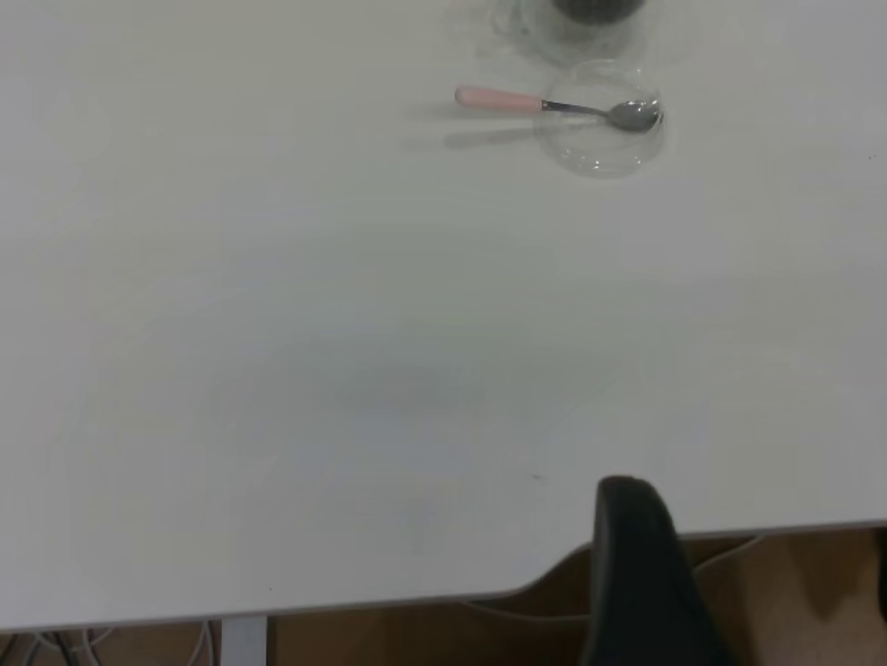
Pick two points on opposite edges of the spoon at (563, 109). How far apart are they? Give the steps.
Physical size: about 13.9 cm
Opposite edges: (457, 102), (659, 117)
Apparent size = sqrt((659 - 457)^2 + (117 - 102)^2) = 203 px
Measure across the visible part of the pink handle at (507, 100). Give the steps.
Physical size: about 6.0 cm
Opposite edges: (455, 94), (541, 105)
Apparent size = sqrt((541 - 455)^2 + (105 - 94)^2) = 87 px
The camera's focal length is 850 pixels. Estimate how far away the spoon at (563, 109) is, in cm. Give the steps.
Distance from the camera = focal length * physical size / apparent size = 850 * 13.9 / 203 = 58.2 cm
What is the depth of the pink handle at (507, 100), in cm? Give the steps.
Distance from the camera = focal length * physical size / apparent size = 850 * 6.0 / 87 = 58.6 cm
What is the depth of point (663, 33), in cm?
61.7
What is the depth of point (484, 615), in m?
1.288
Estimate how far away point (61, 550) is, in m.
0.452
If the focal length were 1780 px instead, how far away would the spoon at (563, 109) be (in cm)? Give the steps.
Distance from the camera = focal length * physical size / apparent size = 1780 * 13.9 / 203 = 121.9 cm
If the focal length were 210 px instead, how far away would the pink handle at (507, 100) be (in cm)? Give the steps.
Distance from the camera = focal length * physical size / apparent size = 210 * 6.0 / 87 = 14.5 cm
